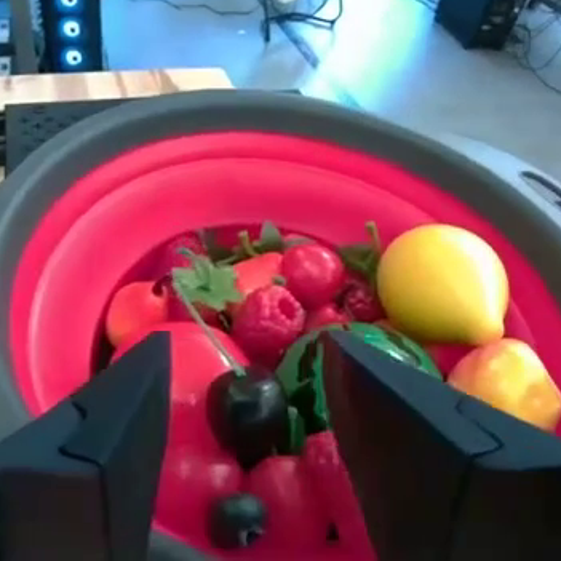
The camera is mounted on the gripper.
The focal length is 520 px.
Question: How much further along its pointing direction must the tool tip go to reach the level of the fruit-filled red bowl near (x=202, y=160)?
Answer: 134 mm.

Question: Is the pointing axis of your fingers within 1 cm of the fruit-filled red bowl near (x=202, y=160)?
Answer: No.

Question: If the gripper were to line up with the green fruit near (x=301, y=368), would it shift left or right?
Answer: Right.

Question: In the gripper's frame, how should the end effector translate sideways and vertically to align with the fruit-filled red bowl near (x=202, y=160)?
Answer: Left by 13 mm / up by 21 mm.

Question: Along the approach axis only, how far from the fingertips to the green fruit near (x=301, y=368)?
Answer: 44 mm.

